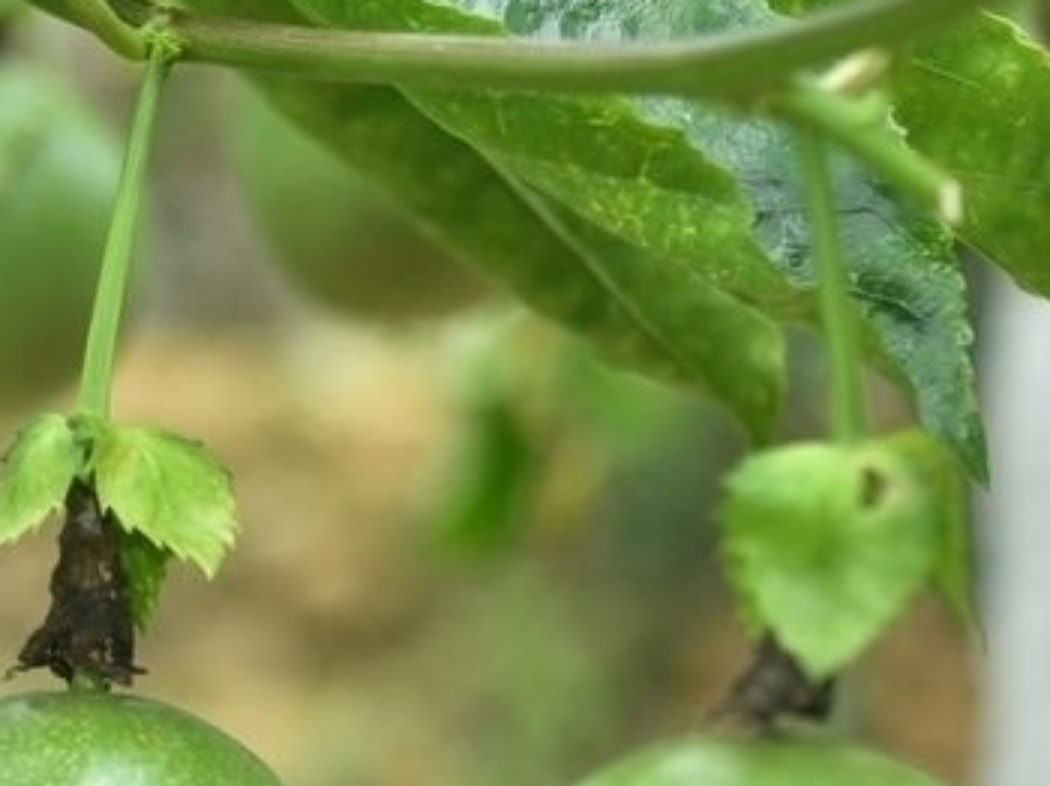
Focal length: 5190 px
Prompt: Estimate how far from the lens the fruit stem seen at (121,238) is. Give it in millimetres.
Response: It's 541mm away.

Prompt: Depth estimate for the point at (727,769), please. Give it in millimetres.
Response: Depth: 500mm.

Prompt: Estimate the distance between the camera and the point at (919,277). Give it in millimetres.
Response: It's 535mm away.

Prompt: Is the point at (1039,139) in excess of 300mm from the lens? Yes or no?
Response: yes

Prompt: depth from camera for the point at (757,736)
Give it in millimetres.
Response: 507mm or so.

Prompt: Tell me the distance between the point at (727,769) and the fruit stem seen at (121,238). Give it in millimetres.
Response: roughly 88mm

